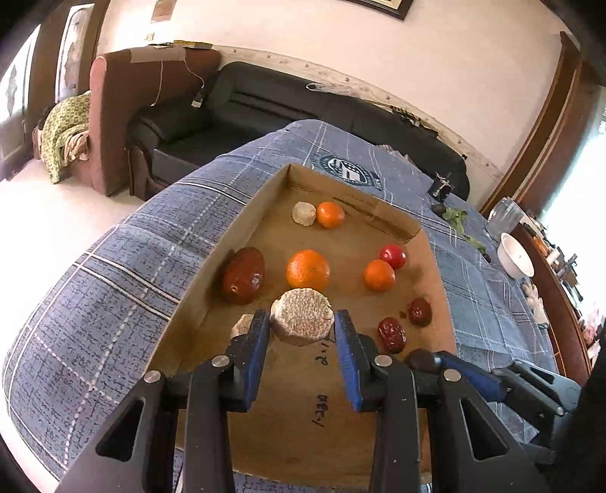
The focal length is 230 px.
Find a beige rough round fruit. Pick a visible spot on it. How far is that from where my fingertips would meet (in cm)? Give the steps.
Where the fingertips would meet: pixel (301, 316), depth ~ 13.1 cm
Beige rough round fruit: pixel (302, 319), depth ~ 11.2 cm
Forward = object depth - fingertip depth = 11.2 - 13.1 = -1.9 cm
Right of the fingertips ~ 0.0 cm
Down from the fingertips ~ -0.3 cm
Straight-line distance = sqrt(forward**2 + right**2 + down**2) = sqrt((-1.9)**2 + 0.0**2 + (-0.3)**2) = 1.9 cm
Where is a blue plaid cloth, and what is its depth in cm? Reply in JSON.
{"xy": [125, 283], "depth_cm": 13.2}
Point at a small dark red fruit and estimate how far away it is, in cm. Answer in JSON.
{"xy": [390, 331], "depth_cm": 17.3}
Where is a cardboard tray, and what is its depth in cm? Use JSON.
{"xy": [280, 440], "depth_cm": 10.7}
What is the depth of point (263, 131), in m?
1.228
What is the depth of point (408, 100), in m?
1.178
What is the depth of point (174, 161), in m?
0.946
